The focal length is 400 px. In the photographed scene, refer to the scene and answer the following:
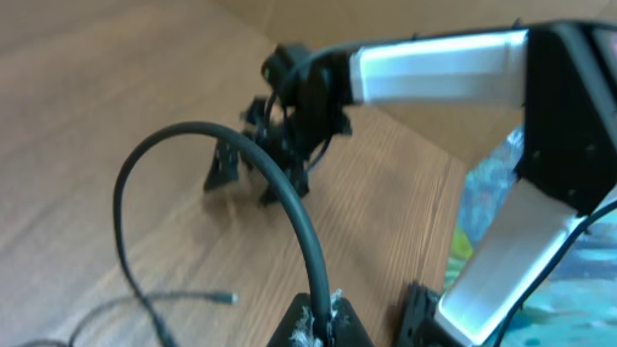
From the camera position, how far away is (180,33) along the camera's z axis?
829mm

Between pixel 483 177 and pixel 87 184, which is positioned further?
pixel 483 177

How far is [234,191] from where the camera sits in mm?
630

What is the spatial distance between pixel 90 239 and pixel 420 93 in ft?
1.41

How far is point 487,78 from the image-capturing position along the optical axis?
0.32 meters

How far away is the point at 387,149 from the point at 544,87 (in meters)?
0.57

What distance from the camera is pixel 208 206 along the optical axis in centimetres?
59.7

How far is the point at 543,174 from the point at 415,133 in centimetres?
65.2

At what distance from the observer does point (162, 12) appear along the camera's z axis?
851 mm

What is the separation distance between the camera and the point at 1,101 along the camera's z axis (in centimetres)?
57.8

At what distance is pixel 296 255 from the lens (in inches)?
23.59

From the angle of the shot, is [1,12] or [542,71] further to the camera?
[1,12]

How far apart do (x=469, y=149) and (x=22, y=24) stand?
0.89 metres

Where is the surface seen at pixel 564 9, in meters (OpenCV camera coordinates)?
(0.457, -0.294, 0.681)

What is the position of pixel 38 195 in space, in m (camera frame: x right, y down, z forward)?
(-0.342, 0.028, 0.513)

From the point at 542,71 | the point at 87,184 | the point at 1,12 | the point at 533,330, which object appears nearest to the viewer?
the point at 542,71

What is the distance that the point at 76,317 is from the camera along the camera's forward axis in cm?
44.4

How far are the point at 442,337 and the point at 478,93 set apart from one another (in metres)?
0.25

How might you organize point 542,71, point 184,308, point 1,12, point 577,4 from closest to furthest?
point 542,71
point 184,308
point 1,12
point 577,4

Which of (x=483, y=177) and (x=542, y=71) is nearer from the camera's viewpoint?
(x=542, y=71)

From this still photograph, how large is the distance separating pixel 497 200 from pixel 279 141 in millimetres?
697

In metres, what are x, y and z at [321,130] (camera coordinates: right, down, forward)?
(0.017, -0.052, 0.490)

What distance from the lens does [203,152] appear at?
65.5cm
